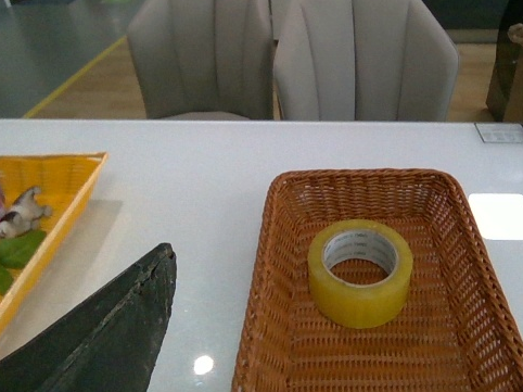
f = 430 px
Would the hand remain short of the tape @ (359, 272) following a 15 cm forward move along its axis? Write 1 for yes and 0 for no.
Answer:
1
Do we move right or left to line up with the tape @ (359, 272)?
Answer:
right
